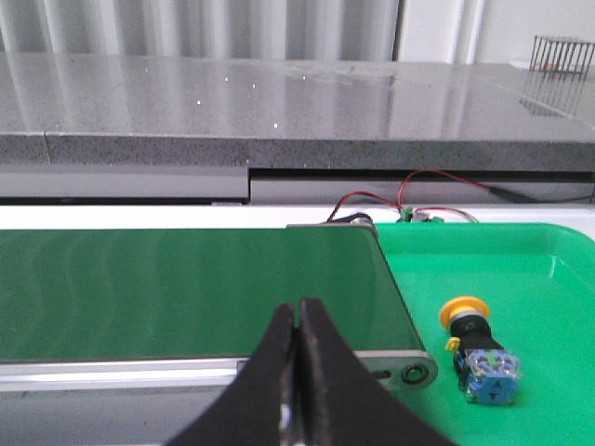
how far from the green tray at (532, 271) are the gripper tips right now
[meters] A rough figure will do. Answer in JSON. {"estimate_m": 0.42}
